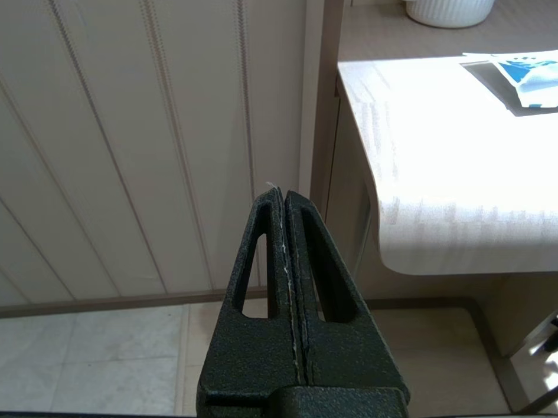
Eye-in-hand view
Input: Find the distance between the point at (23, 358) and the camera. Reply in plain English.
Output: 1035 mm.
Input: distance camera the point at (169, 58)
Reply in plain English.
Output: Looks like 549 mm.
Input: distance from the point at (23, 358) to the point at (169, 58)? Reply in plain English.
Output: 999 mm or so.
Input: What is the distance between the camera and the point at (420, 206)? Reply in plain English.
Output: 299 mm, roughly.
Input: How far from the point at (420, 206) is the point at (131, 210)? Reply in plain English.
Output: ~653 mm
